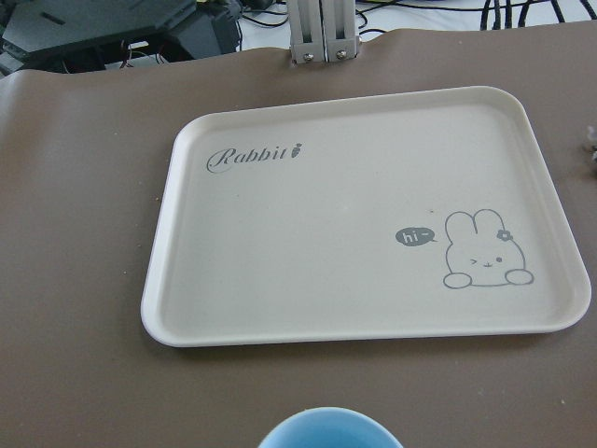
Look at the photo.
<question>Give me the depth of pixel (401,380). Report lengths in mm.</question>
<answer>Approximately 275 mm.</answer>
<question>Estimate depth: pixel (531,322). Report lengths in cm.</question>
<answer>Approximately 28.1 cm.</answer>
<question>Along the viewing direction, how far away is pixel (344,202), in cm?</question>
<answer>Approximately 35.2 cm.</answer>
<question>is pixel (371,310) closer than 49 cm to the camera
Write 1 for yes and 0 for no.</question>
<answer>1</answer>
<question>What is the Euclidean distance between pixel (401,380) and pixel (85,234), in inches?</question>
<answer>Approximately 11.1 in.</answer>
